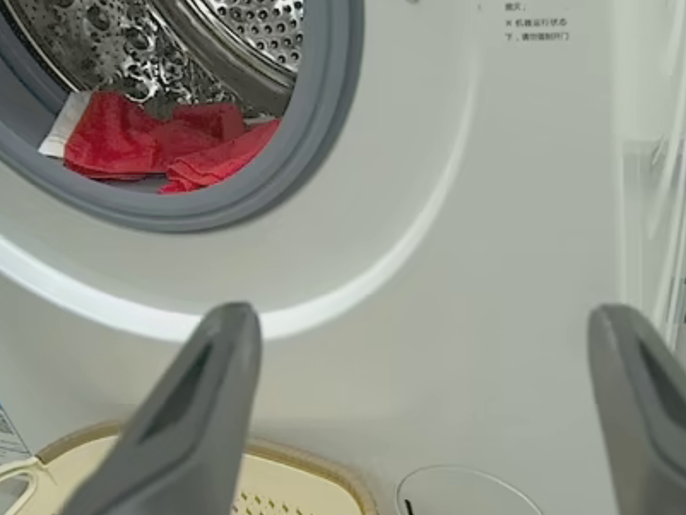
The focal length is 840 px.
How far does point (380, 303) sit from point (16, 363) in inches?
12.95

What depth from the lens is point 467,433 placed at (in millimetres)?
508

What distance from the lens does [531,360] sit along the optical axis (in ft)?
1.516

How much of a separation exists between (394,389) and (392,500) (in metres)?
0.103

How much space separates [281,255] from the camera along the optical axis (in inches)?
20.23

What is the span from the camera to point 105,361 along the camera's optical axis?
1.995 feet

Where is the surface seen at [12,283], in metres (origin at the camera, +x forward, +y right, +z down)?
(0.607, -0.231, 0.019)

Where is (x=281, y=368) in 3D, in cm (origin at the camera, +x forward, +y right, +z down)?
(53.6, -3.9, 7.1)

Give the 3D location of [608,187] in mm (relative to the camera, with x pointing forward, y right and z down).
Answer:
(395, 125, -33)

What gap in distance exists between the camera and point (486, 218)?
0.426 meters

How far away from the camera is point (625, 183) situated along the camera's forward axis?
39.7cm

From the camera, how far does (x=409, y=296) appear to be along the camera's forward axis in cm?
47.0

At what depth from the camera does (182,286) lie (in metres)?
0.559

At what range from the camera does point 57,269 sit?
1.992 ft
